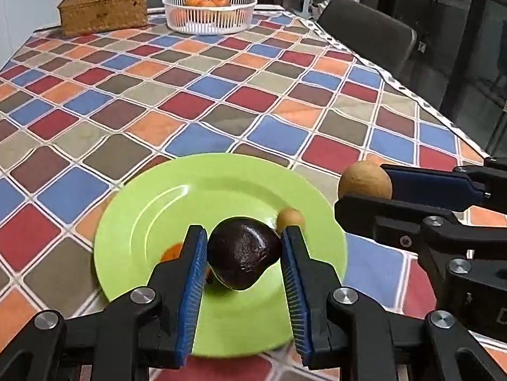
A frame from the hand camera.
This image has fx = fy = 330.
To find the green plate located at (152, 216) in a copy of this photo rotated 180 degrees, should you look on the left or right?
right
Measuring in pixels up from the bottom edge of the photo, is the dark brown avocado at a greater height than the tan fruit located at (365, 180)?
no
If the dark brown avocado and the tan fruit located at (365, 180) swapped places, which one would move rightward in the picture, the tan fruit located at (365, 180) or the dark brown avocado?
the dark brown avocado
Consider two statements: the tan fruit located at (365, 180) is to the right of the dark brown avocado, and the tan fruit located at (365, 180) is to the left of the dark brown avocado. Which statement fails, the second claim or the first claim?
the second claim
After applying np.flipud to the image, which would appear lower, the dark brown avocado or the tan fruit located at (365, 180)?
the tan fruit
